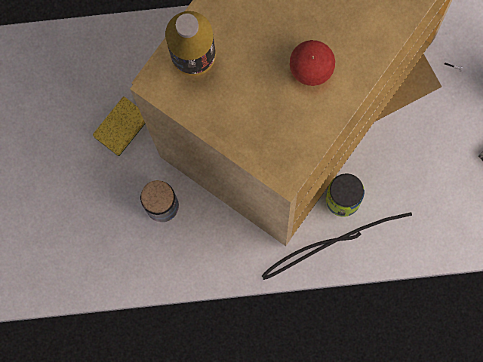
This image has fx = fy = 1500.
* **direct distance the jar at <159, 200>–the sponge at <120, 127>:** 0.20 m
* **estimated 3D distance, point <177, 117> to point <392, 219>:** 0.71 m
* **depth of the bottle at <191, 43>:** 2.02 m
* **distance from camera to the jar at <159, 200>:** 2.62 m
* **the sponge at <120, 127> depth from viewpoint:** 2.75 m
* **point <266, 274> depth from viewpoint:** 2.73 m
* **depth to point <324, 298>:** 3.38 m
